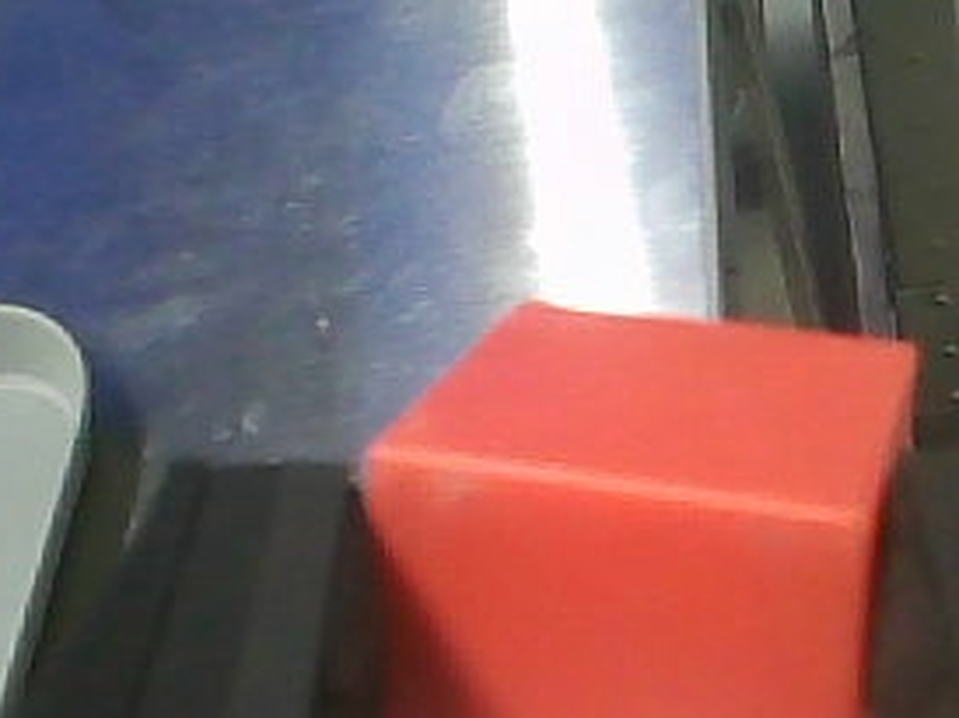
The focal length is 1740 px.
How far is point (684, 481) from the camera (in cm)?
11.0
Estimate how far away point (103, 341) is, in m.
0.39
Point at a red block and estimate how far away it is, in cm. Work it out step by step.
Position in the image: (628, 513)
Endpoints: (389, 617), (866, 663)
Size in the image = √((866 − 389)² + (663 − 617)²) = 479 px
Actual size ≈ 3.1 cm
Distance = focal length × actual size ÷ size in the image = 1740 × 3.1 ÷ 479 = 11.3 cm
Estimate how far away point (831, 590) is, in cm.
10.8
